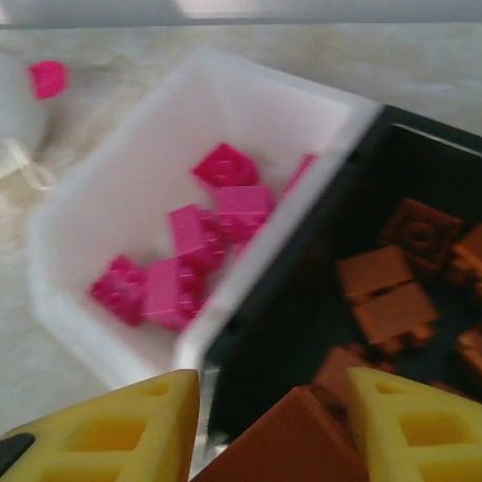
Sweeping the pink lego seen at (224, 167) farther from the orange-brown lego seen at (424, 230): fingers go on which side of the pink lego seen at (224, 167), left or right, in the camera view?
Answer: Right.
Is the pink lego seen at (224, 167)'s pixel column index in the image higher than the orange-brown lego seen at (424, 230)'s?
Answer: No.
